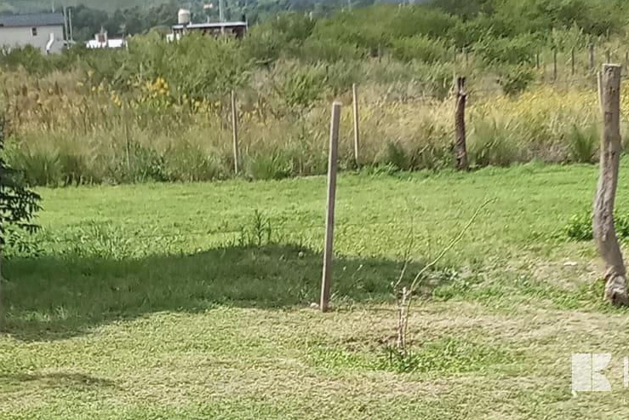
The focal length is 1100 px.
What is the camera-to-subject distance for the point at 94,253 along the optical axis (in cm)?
1038

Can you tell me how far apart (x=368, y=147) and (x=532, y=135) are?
8.94 feet

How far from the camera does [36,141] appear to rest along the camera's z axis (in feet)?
54.2

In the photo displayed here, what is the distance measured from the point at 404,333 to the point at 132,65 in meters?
20.8

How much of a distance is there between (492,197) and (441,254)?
371cm

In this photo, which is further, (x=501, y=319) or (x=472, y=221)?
(x=472, y=221)

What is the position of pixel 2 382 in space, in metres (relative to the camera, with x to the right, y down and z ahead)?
(-1.82, 1.01, 6.41)

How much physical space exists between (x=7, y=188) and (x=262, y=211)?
3.85 m

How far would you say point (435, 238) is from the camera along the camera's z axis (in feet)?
35.2

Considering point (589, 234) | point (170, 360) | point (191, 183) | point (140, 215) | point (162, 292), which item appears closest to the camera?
point (170, 360)

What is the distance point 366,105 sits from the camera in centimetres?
1920

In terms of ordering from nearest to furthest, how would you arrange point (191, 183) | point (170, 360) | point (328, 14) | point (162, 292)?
point (170, 360), point (162, 292), point (191, 183), point (328, 14)

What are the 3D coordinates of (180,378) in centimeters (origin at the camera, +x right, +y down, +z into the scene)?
(-78, 98, 646)

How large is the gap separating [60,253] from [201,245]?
1361 millimetres

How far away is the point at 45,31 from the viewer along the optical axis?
2049 inches

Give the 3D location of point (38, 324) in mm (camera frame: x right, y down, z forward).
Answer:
(-1978, 818, 7900)

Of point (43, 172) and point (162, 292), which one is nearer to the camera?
point (162, 292)

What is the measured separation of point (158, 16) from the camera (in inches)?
2084

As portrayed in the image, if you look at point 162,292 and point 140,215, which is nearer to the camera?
point 162,292

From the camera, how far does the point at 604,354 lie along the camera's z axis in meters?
6.89

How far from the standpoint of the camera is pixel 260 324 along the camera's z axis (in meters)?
7.82

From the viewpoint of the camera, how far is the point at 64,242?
1111 centimetres

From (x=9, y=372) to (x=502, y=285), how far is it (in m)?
4.05
